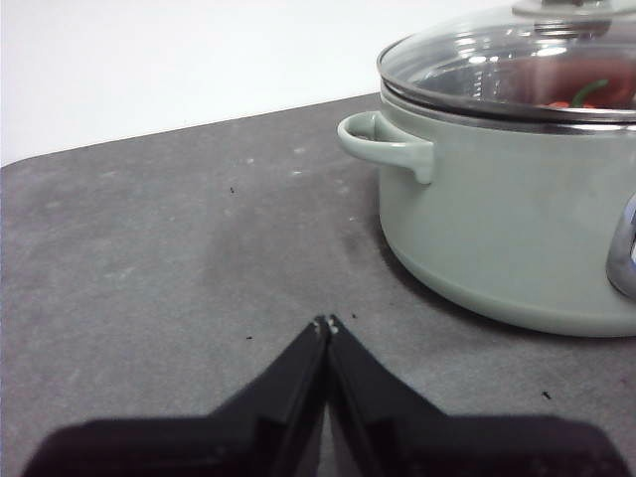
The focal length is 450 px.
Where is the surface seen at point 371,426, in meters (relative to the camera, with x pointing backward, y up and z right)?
(-0.071, -0.030, 0.007)

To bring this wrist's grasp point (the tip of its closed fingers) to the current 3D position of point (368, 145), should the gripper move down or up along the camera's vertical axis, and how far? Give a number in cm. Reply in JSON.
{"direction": "up", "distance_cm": 7.9}

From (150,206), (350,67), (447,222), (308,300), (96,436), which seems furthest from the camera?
(350,67)

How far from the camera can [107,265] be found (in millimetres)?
404

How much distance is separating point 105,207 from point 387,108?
0.370 m

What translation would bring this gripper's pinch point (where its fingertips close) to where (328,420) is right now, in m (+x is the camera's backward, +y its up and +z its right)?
(-0.114, -0.072, 0.002)

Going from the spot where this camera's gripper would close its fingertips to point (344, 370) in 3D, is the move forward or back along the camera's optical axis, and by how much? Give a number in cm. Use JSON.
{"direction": "back", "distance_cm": 3.6}

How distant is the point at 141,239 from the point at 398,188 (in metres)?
0.274

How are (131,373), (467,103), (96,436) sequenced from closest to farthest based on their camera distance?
(96,436) < (467,103) < (131,373)

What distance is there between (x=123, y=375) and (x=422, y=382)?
18.8 centimetres

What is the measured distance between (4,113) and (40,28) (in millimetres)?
135

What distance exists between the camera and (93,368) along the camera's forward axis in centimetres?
30.0

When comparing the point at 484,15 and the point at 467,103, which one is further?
the point at 484,15

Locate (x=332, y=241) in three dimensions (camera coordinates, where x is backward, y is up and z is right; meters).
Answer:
(-0.397, -0.003, 0.006)

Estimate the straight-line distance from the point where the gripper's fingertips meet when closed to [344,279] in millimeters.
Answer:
217

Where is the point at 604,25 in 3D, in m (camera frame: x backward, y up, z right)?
(-0.252, 0.119, 0.156)

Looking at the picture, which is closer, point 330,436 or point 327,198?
point 330,436

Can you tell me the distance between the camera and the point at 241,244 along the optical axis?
1.344ft

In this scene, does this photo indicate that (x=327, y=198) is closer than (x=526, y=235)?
No

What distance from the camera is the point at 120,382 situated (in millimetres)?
287

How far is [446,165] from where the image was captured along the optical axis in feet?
0.792

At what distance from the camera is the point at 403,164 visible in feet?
0.815

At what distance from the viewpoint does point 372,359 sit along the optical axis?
0.102 m

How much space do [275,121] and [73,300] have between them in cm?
43.4

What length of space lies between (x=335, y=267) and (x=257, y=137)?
0.354 meters

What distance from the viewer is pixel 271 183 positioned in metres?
0.516

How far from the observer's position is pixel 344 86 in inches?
31.01
